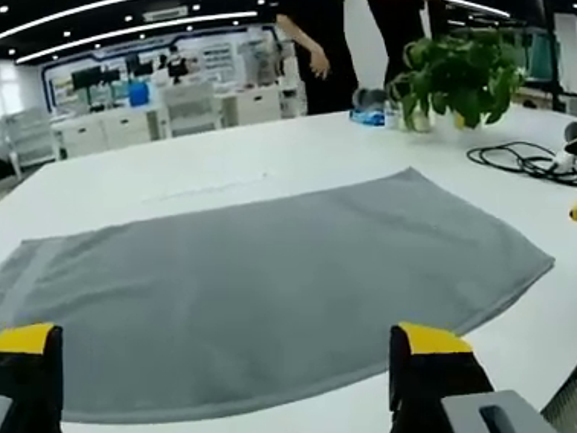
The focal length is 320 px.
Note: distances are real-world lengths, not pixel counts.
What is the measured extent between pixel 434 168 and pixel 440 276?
1.202 ft

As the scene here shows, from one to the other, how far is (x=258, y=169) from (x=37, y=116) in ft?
9.18

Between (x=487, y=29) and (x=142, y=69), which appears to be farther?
(x=142, y=69)

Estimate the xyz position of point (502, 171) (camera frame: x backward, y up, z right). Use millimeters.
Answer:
(-569, 79, 457)

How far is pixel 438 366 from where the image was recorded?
3.31 inches

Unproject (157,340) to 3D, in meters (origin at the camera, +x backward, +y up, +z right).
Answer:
(-0.261, -0.116, -0.113)

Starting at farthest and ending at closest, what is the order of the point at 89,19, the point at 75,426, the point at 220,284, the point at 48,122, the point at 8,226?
the point at 89,19
the point at 48,122
the point at 8,226
the point at 220,284
the point at 75,426

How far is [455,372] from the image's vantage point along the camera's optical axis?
0.262 ft

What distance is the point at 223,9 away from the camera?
15.784 ft

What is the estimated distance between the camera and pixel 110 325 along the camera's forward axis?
0.899ft

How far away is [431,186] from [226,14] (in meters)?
5.74

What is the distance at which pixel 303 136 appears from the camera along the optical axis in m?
0.95

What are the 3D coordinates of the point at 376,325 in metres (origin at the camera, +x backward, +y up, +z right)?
(-0.271, -0.097, 0.080)

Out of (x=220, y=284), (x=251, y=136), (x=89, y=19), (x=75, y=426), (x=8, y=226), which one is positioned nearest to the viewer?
(x=75, y=426)

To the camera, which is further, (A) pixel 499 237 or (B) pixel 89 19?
(B) pixel 89 19

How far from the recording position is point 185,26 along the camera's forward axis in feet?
15.63

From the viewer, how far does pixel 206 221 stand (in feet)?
1.57

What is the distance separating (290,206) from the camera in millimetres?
507

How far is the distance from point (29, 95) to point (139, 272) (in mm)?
6310

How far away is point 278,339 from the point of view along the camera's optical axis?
266mm

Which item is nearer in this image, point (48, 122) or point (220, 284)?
point (220, 284)

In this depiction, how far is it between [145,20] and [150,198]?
550.7cm

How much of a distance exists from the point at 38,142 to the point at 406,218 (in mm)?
3056
